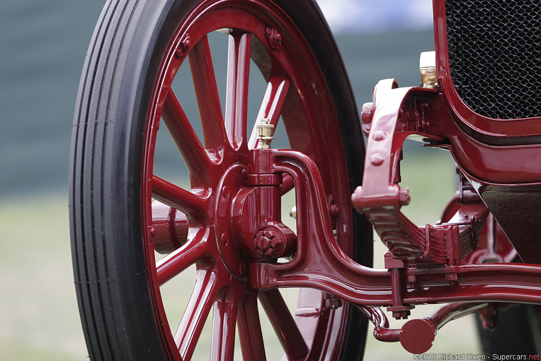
> With the gripper opened to 0.067 feet, will the red painted spoke at 207,96 fit between the fingers? Yes or no?
no
> From end to end, how long is the brass fitting at 428,70? Answer in a sentence.
It's about 0.2 feet long.
> If I'm looking through this camera, how far away is the red painted spoke at 207,96? Tell me briefly.
Close to 5.4 feet.
> Depth of the brass fitting at 428,70 from the viewer? Tell me briefly.
Roughly 5.2 feet from the viewpoint.
